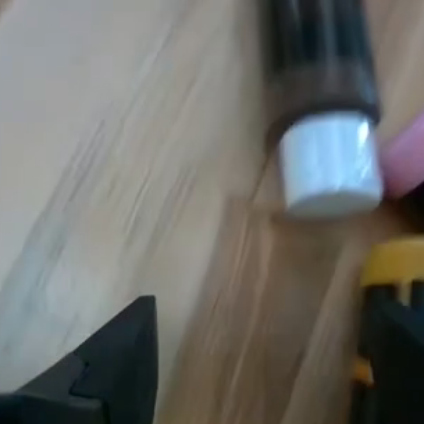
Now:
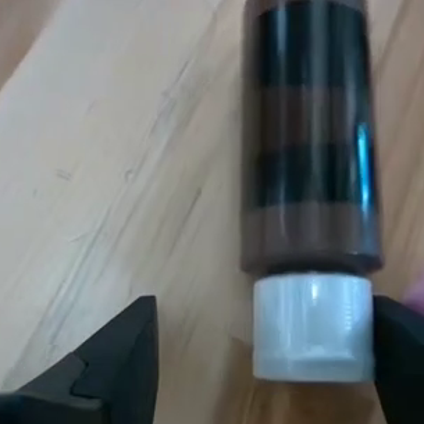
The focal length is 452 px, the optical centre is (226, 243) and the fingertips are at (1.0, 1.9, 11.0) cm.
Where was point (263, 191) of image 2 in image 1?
[280, 58]
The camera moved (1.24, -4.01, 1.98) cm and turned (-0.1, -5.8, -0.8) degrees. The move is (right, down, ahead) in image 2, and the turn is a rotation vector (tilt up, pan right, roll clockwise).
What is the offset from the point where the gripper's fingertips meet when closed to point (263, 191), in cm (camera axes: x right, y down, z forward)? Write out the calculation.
In image 1: (280, 58)
Lens distortion: small
Without the rotation = (280, 58) rotated by (0.1, 5.8, 0.8) degrees = (330, 55)
Parallax in y = 55 - 191 = -136 px
Pixels from centre = 55 - 243 = -188 px
Depth = (focal length · move down - pixels from centre · move ahead) / parallax = (452 · (-4.01) - (-188) · 1.98) / (-136) = (-1812.52 - (-372.24)) / (-136) = -1440.28 / (-136) = 10.6 cm
Right of the camera = (x - centre x) · depth / focal length = (263 - 226) · 10.6 / 452 = 0.9 cm
Down from the camera = (y - centre y) · depth / focal length = (191 - 243) · 10.6 / 452 = -1.2 cm
From the fingertips = (right, down, depth) - fingertips = (0.9, -1.2, 10.6) - (1.0, 1.9, 11.0) = (-0.1, -3.1, -0.4) cm
Would the fingertips close on that exact spot? no
